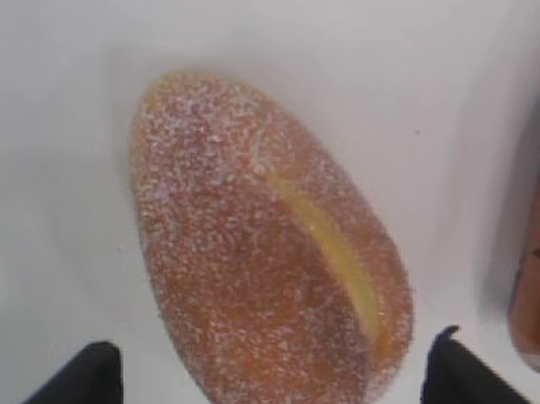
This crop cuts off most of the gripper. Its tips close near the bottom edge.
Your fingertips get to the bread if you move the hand 0.001 m right, 0.003 m up and 0.039 m forward.
